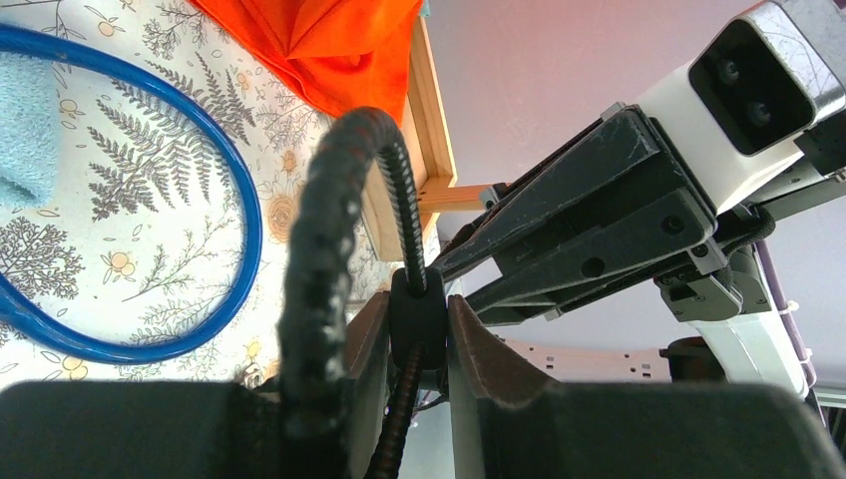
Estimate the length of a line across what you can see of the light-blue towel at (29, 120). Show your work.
Physical size: about 7.2 cm
Edges: (29, 57), (29, 207)
Apparent size = 207 - 57 = 150 px
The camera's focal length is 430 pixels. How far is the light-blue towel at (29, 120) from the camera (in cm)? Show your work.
Distance = focal length * physical size / apparent size = 430 * 7.2 / 150 = 20.6 cm
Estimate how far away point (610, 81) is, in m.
0.654
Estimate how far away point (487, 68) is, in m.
0.694
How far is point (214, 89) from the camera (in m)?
0.328
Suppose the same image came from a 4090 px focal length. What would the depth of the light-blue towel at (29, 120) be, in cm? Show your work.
Distance = focal length * physical size / apparent size = 4090 * 7.2 / 150 = 196.3 cm
